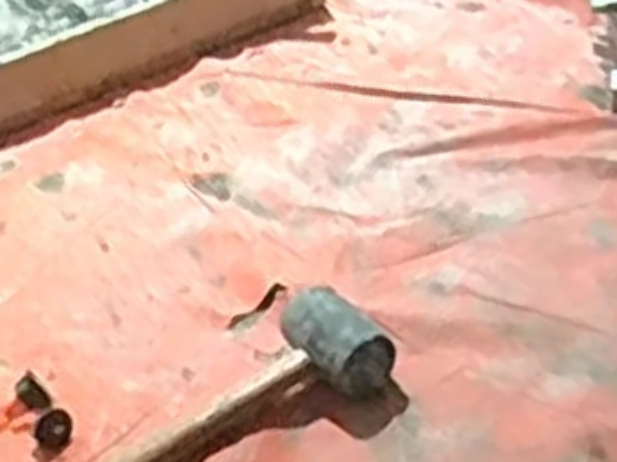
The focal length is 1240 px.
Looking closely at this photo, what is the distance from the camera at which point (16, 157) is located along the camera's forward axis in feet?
4.876

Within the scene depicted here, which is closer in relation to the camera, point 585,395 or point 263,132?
point 585,395

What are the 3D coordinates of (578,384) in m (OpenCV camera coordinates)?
(0.222, 0.126, 1.017)

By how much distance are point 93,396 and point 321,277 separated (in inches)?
9.46

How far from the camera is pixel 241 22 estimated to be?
1.636 metres

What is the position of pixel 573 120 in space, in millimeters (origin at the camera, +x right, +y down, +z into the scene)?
(298, -124, 1381)

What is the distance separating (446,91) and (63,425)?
65.1 cm

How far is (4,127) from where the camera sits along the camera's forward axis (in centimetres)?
152.4

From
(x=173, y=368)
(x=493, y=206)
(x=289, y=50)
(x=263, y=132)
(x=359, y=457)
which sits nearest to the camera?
(x=359, y=457)

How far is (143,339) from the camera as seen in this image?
116.0 centimetres

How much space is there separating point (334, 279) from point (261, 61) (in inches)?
19.13

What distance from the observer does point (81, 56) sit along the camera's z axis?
1564 mm

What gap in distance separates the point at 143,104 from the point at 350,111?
0.279 meters

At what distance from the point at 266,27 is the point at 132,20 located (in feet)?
0.608

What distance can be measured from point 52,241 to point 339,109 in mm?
364

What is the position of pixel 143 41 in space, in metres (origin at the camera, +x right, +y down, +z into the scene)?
(-0.210, -0.242, 1.596)

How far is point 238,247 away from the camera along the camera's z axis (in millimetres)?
1251

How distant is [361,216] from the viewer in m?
1.279

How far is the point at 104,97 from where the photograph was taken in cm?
158.6

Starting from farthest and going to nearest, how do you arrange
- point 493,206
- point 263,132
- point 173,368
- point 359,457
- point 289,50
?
point 289,50, point 263,132, point 493,206, point 173,368, point 359,457

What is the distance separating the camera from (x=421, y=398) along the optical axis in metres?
1.032

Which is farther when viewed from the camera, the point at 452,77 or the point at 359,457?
the point at 452,77

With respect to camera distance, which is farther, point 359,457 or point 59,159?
point 59,159
